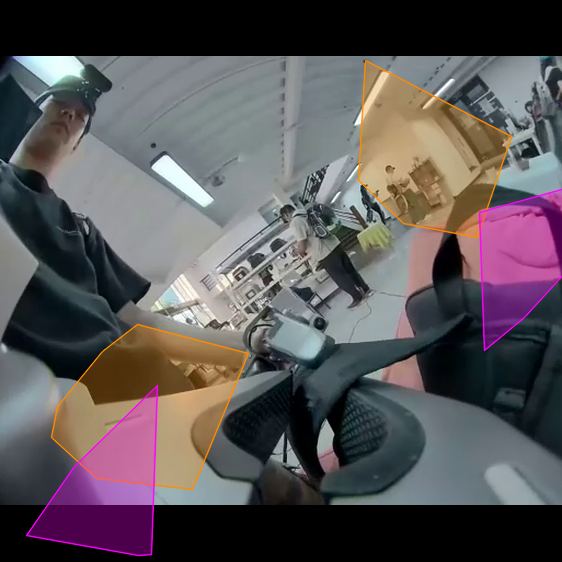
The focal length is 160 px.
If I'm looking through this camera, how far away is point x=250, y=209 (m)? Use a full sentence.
From the look of it, point x=250, y=209 is 3.77 m from the camera.
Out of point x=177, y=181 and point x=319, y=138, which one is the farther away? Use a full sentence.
Between point x=177, y=181 and point x=319, y=138, the object deeper in the scene is point x=319, y=138.
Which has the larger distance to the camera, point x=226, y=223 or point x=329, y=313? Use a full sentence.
Between point x=226, y=223 and point x=329, y=313, the one lying at greater depth is point x=226, y=223.
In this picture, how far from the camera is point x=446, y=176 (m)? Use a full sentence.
Measured from the camera, point x=446, y=176 is 2.56 m away.
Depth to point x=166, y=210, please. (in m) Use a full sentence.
Point x=166, y=210 lies at roughly 2.31 m from the camera.
